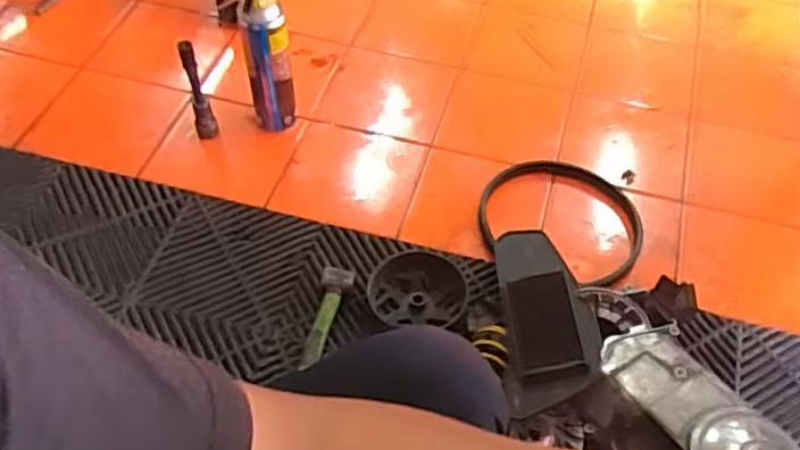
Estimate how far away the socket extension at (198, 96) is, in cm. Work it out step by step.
Endpoints: (187, 40), (209, 139)
Actual size ~ 15.1 cm
Apparent size = sqrt((209 - 187)**2 + (139 - 40)**2) = 101 px
Focal length ~ 720 px
Depth = focal length * actual size / apparent size = 720 * 15.1 / 101 = 107.6 cm
